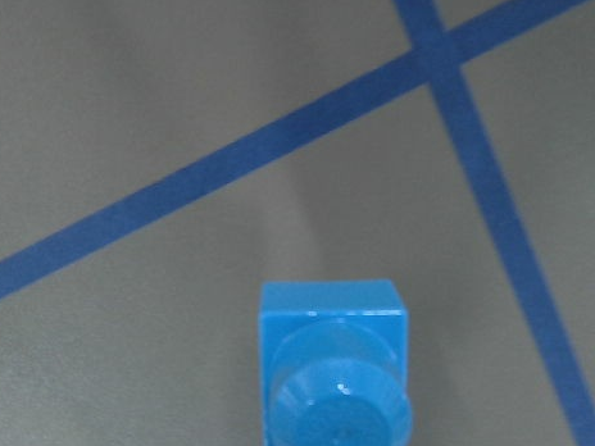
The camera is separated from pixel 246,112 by 167 mm.
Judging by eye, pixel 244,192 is 173 mm from the camera.
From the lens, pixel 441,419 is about 196 mm away.
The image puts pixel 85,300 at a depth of 179 mm.
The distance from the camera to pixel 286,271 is 181 mm.
